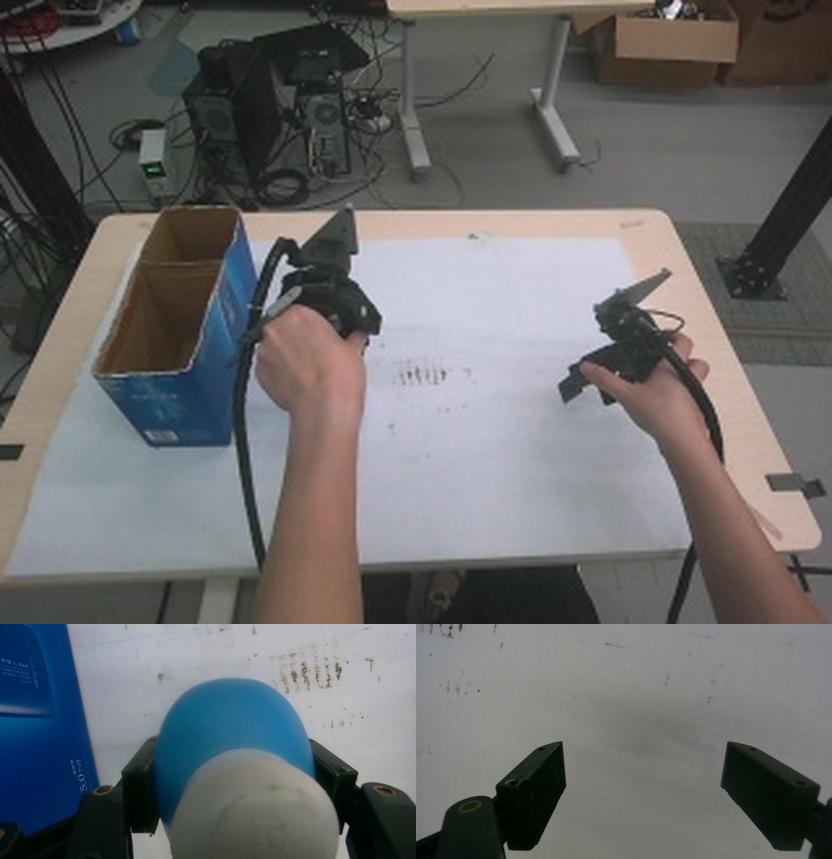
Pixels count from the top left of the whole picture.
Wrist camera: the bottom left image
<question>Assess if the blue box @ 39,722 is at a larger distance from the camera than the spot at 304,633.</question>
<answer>no</answer>
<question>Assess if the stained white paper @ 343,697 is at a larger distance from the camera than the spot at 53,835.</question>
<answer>yes</answer>
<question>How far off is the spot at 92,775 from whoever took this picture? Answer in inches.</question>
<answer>8.7 inches</answer>
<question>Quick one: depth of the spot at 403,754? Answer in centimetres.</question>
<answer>23.1 centimetres</answer>
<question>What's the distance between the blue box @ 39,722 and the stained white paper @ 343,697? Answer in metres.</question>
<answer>0.277 metres</answer>
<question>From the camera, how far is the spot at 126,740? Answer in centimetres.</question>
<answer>22.6 centimetres</answer>
